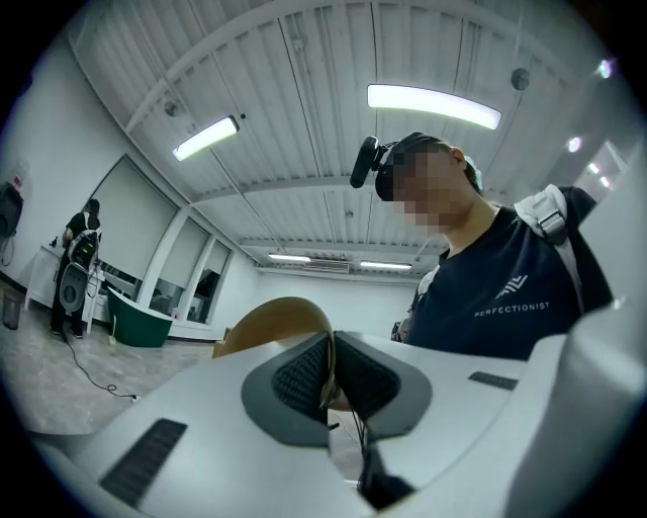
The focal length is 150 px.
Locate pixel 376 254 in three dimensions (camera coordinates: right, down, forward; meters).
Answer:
(1.270, -0.090, 3.707)

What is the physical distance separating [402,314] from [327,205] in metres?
3.803

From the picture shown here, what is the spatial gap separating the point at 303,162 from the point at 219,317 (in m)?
4.247

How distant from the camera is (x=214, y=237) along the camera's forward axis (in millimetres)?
3402

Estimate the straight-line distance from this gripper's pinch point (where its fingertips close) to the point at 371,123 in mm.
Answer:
1908

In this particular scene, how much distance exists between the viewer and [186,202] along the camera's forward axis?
2534mm

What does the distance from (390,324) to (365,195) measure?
12.172 ft

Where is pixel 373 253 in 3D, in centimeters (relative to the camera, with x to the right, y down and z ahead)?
(109.8, -10.6, 341.7)

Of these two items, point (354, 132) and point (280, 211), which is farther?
point (280, 211)

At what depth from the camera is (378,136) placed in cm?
136.2

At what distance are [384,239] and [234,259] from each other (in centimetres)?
408.7

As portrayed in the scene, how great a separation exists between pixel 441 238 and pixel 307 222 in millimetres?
2826

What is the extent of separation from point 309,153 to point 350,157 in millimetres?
505

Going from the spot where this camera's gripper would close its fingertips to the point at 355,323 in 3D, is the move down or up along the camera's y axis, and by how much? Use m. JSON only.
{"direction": "down", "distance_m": 1.876}

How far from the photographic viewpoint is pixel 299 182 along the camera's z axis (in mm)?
2048

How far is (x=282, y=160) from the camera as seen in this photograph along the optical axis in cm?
181.3

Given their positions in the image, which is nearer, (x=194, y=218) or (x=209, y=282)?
(x=194, y=218)

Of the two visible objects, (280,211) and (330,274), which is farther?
(330,274)

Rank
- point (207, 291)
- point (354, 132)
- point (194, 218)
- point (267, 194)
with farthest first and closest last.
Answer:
point (207, 291) → point (194, 218) → point (267, 194) → point (354, 132)

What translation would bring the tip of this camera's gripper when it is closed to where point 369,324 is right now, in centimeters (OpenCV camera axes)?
(128.0, 189.6, 409.3)

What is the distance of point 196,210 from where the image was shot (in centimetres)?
280.8

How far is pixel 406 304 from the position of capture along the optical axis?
4.237 m

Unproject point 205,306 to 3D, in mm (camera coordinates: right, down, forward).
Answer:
(-3156, 1266, 3332)

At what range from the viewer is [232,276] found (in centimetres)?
403.9

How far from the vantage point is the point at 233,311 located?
4044mm

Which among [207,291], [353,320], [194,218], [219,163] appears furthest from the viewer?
[353,320]

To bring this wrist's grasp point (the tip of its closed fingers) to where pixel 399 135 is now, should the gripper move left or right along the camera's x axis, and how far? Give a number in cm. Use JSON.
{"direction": "right", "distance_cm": 79.3}
